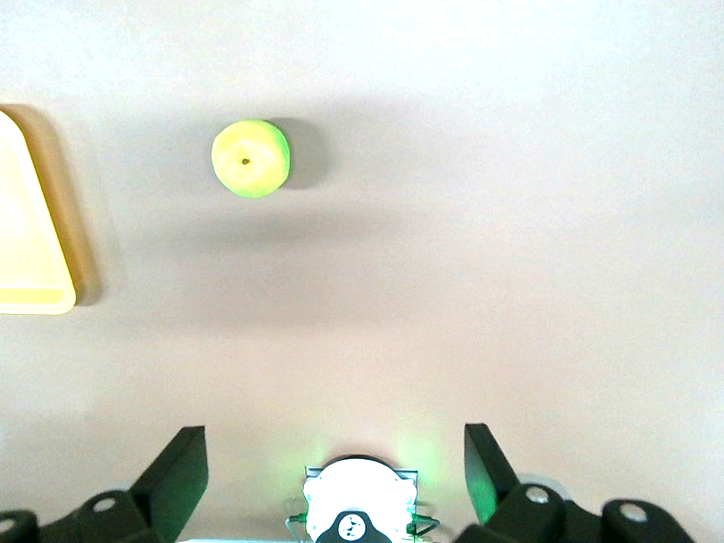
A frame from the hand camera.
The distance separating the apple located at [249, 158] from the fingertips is 34cm.
